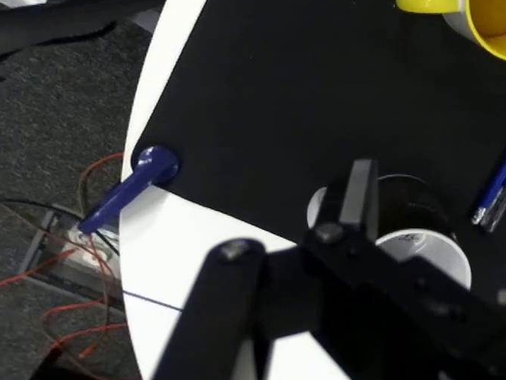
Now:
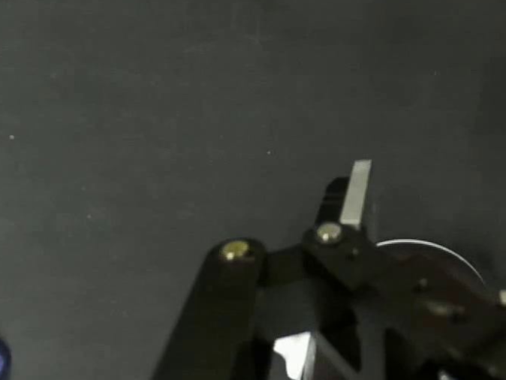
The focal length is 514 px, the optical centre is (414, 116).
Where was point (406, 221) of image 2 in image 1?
[419, 168]
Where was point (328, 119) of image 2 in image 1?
[405, 106]
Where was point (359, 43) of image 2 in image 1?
[435, 77]
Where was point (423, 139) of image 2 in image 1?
[444, 131]
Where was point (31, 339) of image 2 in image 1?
[199, 164]
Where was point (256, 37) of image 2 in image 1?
[390, 56]
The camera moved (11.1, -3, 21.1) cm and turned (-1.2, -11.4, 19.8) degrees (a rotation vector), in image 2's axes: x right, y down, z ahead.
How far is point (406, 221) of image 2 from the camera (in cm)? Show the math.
Same point in image 1: (419, 168)
Lens distortion: small
With the camera's turn undone = (419, 168) rotated by (1.2, 11.4, -19.8) degrees = (537, 136)
Parallax in x = 537 - 406 = 131 px
Pixels from centre = 537 - 414 = 123 px
Depth = (focal length * move right - pixels from centre * move ahead) / parallax = (514 * 11.1 - 123 * 21.1) / 131 = (5705.4 - 2595.3) / 131 = 3110.1 / 131 = 23.7 cm
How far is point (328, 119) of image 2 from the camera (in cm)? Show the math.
Same point in image 1: (405, 106)
Lens distortion: small
With the camera's turn undone = (405, 106) rotated by (1.2, 11.4, -19.8) degrees = (501, 81)
Parallax in x = 501 - 328 = 173 px
Pixels from centre = 501 - 414 = 87 px
Depth = (focal length * move right - pixels from centre * move ahead) / parallax = (514 * 11.1 - 87 * 21.1) / 173 = (5705.4 - 1835.7) / 173 = 3869.7 / 173 = 22.4 cm
